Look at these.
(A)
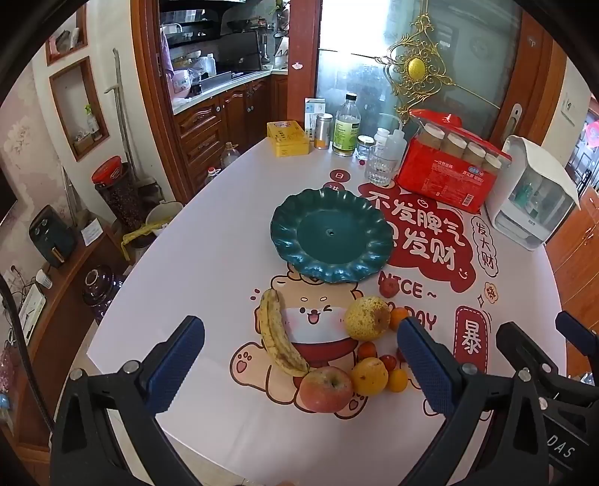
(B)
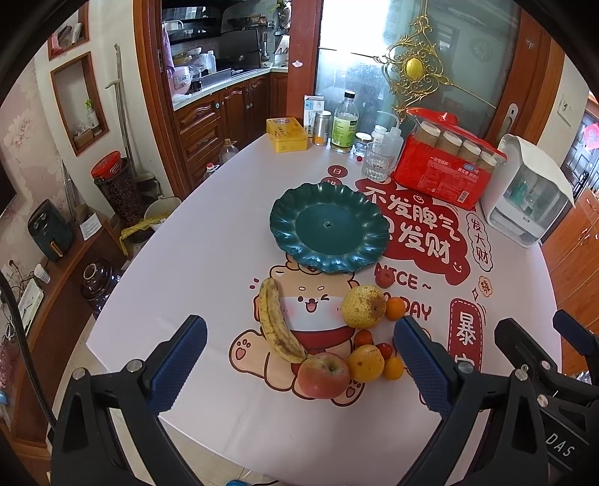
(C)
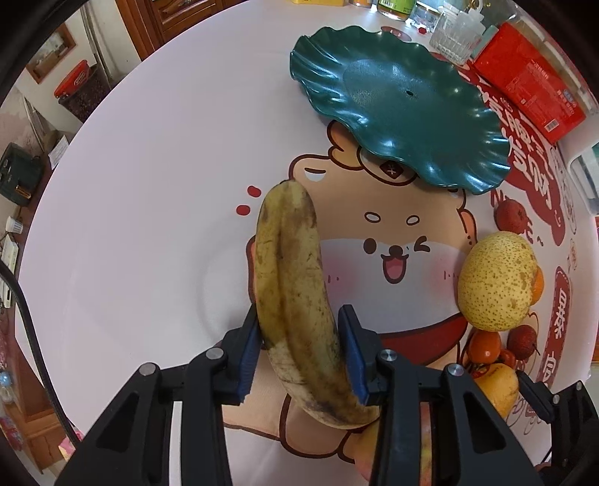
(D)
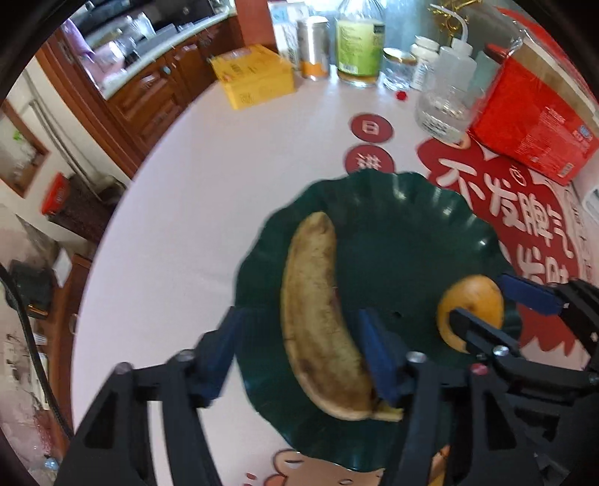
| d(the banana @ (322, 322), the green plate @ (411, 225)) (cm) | 11.8 |
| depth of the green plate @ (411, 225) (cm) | 18.0 |
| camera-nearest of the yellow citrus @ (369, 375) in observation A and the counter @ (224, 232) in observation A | yellow citrus |
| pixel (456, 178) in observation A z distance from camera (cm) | 47.7 |
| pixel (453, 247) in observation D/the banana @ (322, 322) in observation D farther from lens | pixel (453, 247) in observation D |
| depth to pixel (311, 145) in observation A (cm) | 69.4 |
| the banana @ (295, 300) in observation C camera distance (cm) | 9.7 |
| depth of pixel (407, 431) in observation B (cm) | 24.6 |
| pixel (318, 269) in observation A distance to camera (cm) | 38.9 |
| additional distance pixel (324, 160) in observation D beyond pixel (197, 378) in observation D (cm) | 16.2 |
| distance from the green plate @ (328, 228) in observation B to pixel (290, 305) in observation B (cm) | 18.0 |
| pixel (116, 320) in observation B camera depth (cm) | 31.9 |
